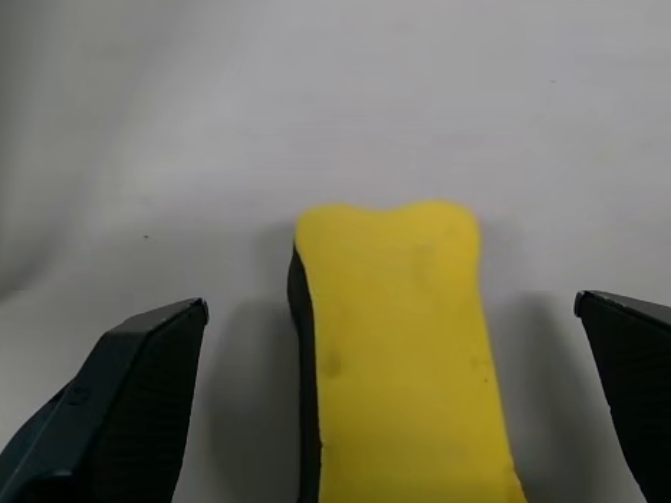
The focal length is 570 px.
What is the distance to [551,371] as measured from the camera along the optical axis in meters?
0.11

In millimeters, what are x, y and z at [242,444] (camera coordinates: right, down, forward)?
(-17, 35, 100)

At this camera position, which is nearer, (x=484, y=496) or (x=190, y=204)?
(x=484, y=496)

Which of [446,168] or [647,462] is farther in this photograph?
[446,168]

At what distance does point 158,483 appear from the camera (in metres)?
0.08

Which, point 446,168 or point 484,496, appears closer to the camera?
point 484,496

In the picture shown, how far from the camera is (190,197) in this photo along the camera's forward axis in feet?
0.41

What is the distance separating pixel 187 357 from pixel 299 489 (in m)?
0.03

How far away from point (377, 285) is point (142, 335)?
41 millimetres

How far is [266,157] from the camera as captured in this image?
131 millimetres

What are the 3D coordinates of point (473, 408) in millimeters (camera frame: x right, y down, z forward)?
(22, 25, 90)

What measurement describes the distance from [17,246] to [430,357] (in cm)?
8.5

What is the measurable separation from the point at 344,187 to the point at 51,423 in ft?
0.27

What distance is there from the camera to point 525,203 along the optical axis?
12.9cm

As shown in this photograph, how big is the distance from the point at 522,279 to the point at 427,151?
0.04 meters

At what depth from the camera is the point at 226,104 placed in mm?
136

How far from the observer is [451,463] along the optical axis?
3.33 inches

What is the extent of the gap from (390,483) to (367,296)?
0.03 meters

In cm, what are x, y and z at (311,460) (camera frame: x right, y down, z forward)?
(-0.4, 3.2, 8.7)

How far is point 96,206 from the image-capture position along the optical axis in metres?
0.12

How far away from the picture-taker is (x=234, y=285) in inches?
4.57
